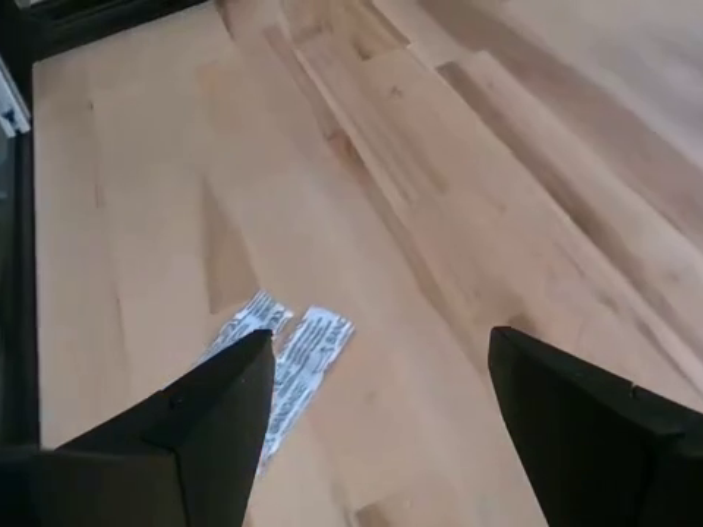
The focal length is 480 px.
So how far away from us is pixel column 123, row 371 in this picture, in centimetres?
25.9
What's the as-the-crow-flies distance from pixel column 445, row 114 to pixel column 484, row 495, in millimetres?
246
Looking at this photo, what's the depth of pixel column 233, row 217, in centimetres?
31.2
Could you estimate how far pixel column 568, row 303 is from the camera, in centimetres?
24.8
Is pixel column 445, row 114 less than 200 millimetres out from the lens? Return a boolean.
false
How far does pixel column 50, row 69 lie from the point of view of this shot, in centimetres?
44.8
